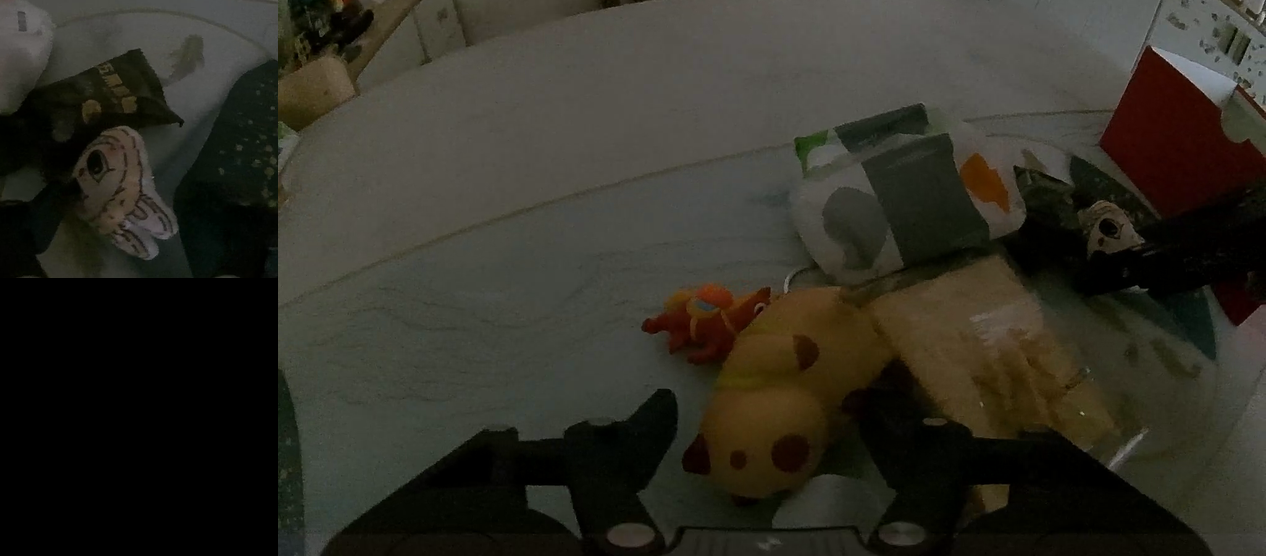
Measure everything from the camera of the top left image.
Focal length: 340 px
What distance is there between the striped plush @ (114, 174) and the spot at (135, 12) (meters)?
Somewhere around 0.137m.
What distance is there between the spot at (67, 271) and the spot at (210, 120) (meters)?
Somewhere around 0.113m.
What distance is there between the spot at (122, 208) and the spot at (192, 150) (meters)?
Somewhere around 0.068m.
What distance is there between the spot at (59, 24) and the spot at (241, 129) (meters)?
Somewhere around 0.140m.
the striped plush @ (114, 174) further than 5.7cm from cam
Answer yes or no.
yes
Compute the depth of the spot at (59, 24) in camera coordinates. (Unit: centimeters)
That's 22.1cm.
